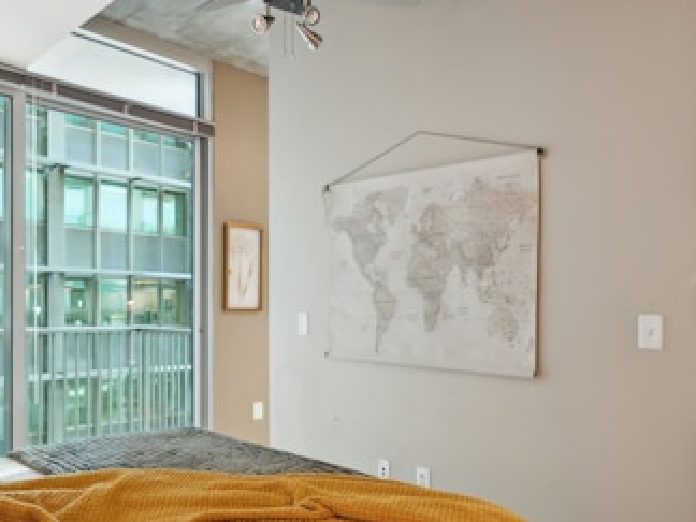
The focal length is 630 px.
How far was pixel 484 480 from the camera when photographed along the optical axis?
2576 millimetres

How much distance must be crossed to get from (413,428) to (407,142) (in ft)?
4.37

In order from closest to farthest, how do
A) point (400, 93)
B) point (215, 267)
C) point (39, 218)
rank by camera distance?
point (400, 93) < point (39, 218) < point (215, 267)

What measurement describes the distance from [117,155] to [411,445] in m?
2.76

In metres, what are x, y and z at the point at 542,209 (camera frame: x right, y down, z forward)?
(0.76, -0.19, 2.45)

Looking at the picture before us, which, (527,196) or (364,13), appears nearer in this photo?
(527,196)

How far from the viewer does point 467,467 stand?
104 inches

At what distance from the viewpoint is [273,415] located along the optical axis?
11.8 ft

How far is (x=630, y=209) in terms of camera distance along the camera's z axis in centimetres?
220

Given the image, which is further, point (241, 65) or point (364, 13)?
point (241, 65)

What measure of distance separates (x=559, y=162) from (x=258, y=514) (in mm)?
1724

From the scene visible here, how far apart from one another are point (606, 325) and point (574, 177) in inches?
22.2

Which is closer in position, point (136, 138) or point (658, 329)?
point (658, 329)

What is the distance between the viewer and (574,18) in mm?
2394

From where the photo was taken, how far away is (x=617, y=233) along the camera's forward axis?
2232 mm

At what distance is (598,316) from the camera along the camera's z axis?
7.44 ft

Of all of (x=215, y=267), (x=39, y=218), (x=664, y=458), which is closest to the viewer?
(x=664, y=458)

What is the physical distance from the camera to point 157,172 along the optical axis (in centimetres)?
445

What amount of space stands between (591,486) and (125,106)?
11.4ft

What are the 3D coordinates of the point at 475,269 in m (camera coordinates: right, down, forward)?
(0.54, 0.04, 2.65)

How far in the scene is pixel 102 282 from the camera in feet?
13.7

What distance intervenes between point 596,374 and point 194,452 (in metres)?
1.47

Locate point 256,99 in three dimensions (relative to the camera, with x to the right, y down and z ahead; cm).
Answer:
(-68, -119, 487)
